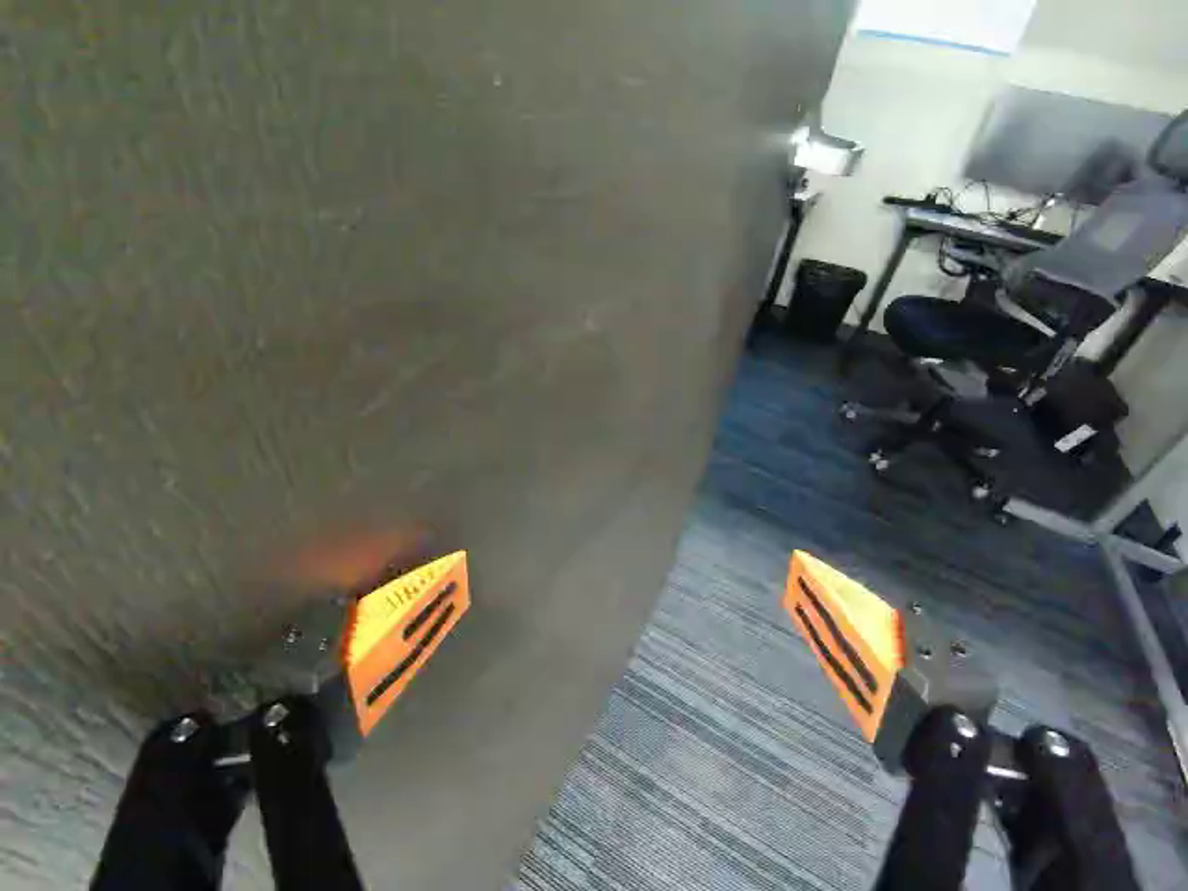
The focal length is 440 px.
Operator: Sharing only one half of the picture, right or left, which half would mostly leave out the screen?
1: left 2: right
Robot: 1
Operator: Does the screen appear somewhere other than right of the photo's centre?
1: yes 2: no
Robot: 2
